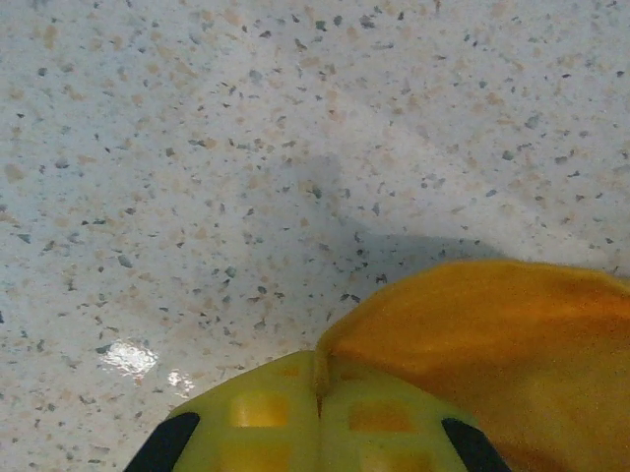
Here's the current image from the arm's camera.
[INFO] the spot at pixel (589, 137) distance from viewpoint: 4.3 inches
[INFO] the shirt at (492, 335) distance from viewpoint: 4.3 inches
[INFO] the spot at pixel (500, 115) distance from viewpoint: 4.2 inches
